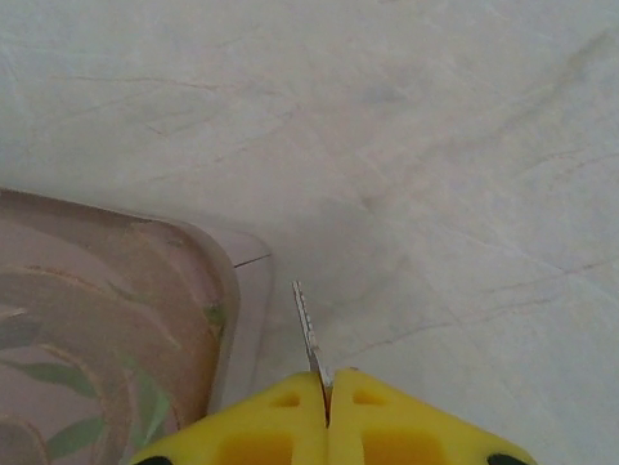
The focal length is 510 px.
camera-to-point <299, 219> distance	16.2 cm
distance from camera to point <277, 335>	16.3 cm
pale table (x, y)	<492, 93>
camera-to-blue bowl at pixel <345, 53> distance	not visible
